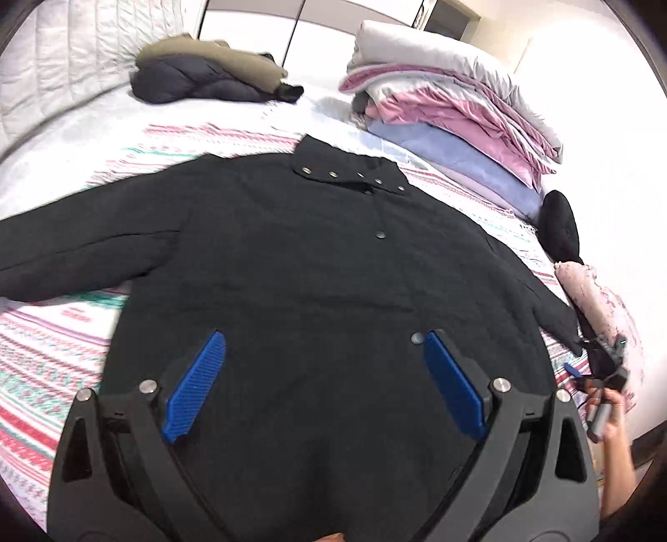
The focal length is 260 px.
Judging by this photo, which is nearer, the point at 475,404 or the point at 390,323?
the point at 475,404

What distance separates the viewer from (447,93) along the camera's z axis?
518 mm

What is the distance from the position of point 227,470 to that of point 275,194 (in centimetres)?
31.0

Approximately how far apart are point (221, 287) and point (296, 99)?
77.2cm

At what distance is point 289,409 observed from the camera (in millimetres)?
165

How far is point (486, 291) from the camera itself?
0.32 metres

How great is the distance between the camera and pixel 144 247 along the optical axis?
0.20 metres

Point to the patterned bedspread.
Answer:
(46, 346)

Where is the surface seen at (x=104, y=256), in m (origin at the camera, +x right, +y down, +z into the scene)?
(-0.211, -0.014, 0.179)

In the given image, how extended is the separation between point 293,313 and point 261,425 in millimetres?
102

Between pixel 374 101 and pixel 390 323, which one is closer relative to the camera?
pixel 390 323

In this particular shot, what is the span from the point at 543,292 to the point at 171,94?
1087mm

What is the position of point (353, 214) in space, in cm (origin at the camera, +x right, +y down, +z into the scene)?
(4.0, -8.0, 35.2)

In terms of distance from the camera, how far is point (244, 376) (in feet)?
0.56

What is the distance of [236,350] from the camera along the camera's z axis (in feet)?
0.60

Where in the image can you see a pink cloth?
[592, 296]

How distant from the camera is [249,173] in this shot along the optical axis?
0.34 m

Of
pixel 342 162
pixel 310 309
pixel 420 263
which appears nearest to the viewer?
pixel 310 309

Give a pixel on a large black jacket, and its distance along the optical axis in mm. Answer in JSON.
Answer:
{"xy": [317, 267], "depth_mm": 271}

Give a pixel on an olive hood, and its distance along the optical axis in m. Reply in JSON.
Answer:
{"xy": [209, 71], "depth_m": 0.524}

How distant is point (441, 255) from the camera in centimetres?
34.6
